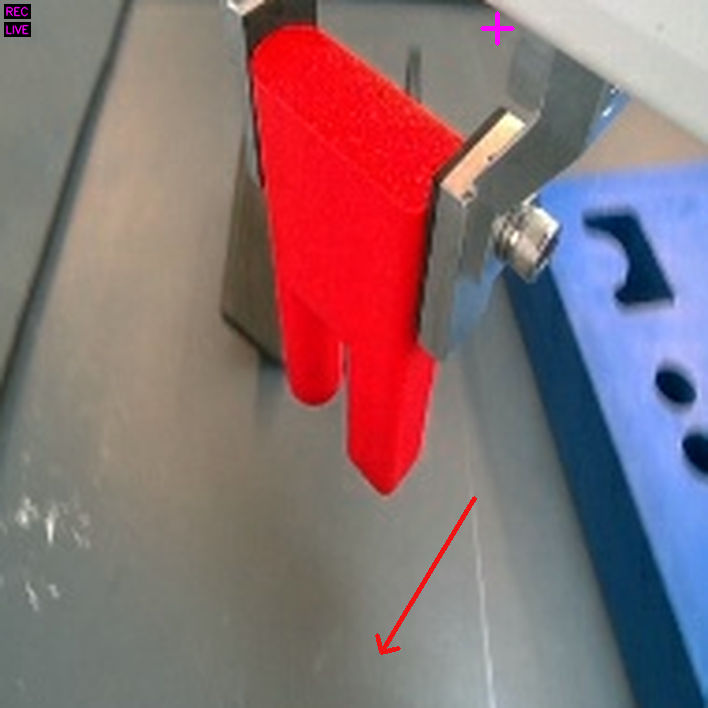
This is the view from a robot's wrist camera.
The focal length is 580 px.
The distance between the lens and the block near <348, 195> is 5 inches.
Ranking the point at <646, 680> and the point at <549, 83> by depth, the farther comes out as the point at <646, 680>.
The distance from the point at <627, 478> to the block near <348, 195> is 7 inches.
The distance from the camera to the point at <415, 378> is 6 inches.
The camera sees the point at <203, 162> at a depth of 16 inches.
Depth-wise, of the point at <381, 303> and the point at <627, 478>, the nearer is the point at <381, 303>.
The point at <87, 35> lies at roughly 17 inches from the camera.
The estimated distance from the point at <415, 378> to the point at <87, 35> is 15 inches.
